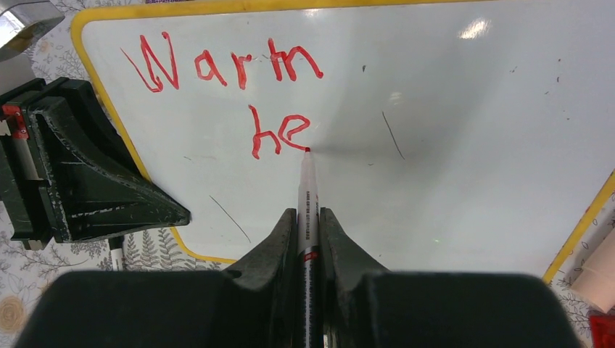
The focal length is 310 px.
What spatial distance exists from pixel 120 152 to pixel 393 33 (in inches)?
8.03

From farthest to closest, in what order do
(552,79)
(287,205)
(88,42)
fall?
(287,205)
(88,42)
(552,79)

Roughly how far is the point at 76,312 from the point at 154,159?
210 millimetres

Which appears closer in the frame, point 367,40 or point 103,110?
point 367,40

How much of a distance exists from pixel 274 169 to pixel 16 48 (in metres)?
0.161

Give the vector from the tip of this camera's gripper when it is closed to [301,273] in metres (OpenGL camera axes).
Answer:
(-0.002, -0.012, 0.049)

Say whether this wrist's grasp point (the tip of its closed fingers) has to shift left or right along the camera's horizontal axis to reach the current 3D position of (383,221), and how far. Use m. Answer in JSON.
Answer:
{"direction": "right", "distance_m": 0.051}

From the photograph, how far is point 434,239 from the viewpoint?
0.711ft

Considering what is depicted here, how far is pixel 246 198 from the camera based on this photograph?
0.752 feet

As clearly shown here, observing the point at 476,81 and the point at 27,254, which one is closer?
the point at 476,81

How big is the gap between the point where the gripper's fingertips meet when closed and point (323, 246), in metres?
0.049

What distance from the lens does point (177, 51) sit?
0.166 meters

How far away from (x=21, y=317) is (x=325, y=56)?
43.2cm

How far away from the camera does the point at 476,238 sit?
20.9 centimetres

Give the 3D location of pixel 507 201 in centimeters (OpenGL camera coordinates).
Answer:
(11.8, -1.4, -18.6)

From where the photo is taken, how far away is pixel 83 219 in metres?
0.221

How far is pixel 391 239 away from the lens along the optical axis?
0.739 ft

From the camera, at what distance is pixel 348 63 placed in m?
0.154

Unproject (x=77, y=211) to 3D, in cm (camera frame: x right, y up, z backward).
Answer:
(-16.2, -2.3, -21.5)

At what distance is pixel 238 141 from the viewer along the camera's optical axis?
0.197 m

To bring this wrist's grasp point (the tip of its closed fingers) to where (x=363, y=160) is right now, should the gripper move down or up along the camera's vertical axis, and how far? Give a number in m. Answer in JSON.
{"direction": "up", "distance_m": 0.029}

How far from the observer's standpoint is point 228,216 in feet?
0.808

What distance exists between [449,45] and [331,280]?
123 millimetres

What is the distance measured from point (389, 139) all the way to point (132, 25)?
149 mm

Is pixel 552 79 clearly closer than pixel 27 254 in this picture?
Yes

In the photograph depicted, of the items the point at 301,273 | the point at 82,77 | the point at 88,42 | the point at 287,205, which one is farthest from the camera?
the point at 82,77

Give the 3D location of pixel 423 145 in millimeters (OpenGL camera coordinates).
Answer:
(63, 18, -175)
